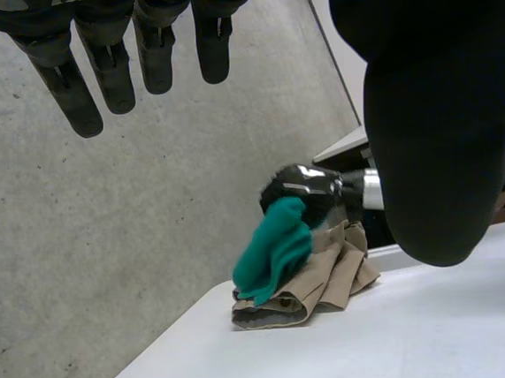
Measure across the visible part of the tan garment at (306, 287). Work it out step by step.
Physical size ~ 26.4 cm
Edge pixels: (249, 329), (366, 244)
Size in the image = sqrt((366 - 249)**2 + (329 - 244)**2) = 145 px
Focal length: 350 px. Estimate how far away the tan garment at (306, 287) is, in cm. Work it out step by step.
Distance = focal length * physical size / size in the image = 350 * 26.4 / 145 = 63.7 cm
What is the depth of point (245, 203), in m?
1.20
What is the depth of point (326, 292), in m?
0.55
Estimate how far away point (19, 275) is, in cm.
61.5
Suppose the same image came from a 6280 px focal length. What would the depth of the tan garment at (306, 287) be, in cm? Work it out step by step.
Distance = focal length * physical size / size in the image = 6280 * 26.4 / 145 = 1143.4 cm
